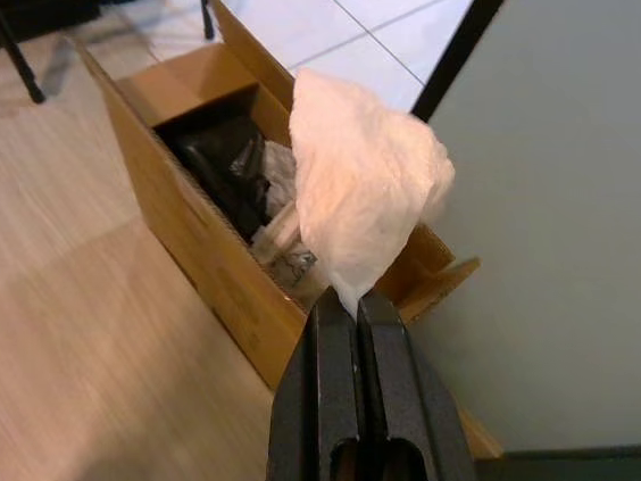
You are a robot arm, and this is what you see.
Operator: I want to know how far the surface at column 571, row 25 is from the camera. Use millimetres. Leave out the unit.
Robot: 328
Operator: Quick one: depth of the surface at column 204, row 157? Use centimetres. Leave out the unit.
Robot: 59.3
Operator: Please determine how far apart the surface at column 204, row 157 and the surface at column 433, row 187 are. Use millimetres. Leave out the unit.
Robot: 522
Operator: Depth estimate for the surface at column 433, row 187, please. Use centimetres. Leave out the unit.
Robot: 11.0
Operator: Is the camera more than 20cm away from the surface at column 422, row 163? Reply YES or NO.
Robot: NO.
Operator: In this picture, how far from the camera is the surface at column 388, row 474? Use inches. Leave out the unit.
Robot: 2.7
